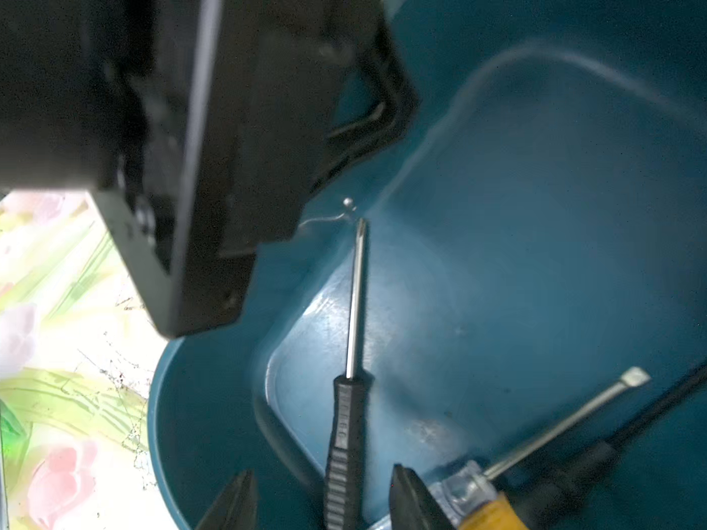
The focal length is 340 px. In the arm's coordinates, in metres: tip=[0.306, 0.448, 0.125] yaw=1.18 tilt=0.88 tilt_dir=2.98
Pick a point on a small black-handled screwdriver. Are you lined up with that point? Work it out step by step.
Small black-handled screwdriver: at (346, 434)
Spot straight below the gripper: (360, 473)
Offset right in the image ≈ -0.005 m
Offset up in the image ≈ 0.016 m
Image right, in the arm's axes = (cos(yaw), sin(yaw)) = (cos(1.18), sin(1.18)) = (0.381, 0.925)
Image up, in the arm's axes = (-sin(yaw), cos(yaw)) = (-0.925, 0.381)
Move = offset right * image right + offset up * image up = -0.005 * (0.381, 0.925) + 0.016 * (-0.925, 0.381) = (-0.017, 0.001) m
Target = tip + move = (0.306, 0.448) + (-0.017, 0.001) = (0.289, 0.449) m
Length of the move = sqrt((-0.017)^2 + 0.001^2) = 0.017 m
Lined up (within 0.02 m)? 0.017 < 0.02, so yes
